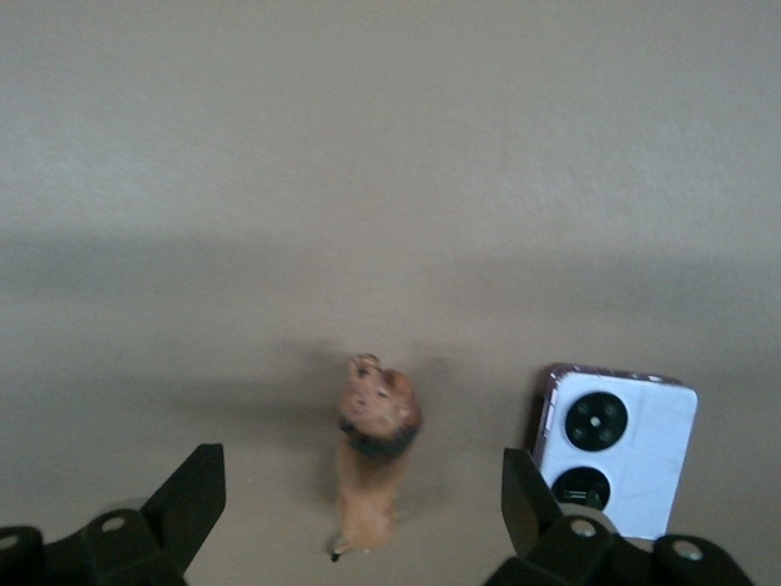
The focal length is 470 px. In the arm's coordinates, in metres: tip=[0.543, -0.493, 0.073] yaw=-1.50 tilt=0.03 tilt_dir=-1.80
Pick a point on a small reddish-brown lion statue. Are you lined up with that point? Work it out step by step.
Small reddish-brown lion statue: pixel (372, 458)
Where the gripper would land: (365, 459)
Error right in the picture ≈ 0.003 m
Error up in the picture ≈ -0.002 m
Picture right, in the arm's axes = (cos(yaw), sin(yaw)) = (cos(-1.50), sin(-1.50)) = (0.071, -0.997)
Picture up, in the arm's axes = (-sin(yaw), cos(yaw)) = (0.997, 0.071)
Move = error right × picture right + error up × picture up = 0.003 × (0.071, -0.997) + (-0.002) × (0.997, 0.071) = (-0.002, -0.003) m
New position = tip + move = (0.543, -0.493) + (-0.002, -0.003) = (0.541, -0.496) m
Distance to move = √((-0.002)² + (-0.003)²) = 0.004 m
Lined up (within 0.02 m)? 0.004 < 0.02, so yes
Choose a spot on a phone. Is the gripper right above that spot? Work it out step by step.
Phone: pixel (616, 453)
Where the gripper would land: (365, 459)
Error right in the picture ≈ 0.124 m
Error up in the picture ≈ -0.025 m
Picture right, in the arm's axes = (cos(yaw), sin(yaw)) = (cos(-1.50), sin(-1.50)) = (0.071, -0.997)
Picture up, in the arm's axes = (-sin(yaw), cos(yaw)) = (0.997, 0.071)
Move = error right × picture right + error up × picture up = 0.124 × (0.071, -0.997) + (-0.025) × (0.997, 0.071) = (-0.016, -0.125) m
New position = tip + move = (0.543, -0.493) + (-0.016, -0.125) = (0.527, -0.618) m
Distance to move = √((-0.016)² + (-0.125)²) = 0.126 m
Lined up (within 0.02 m)? 0.126 ≥ 0.02, so no
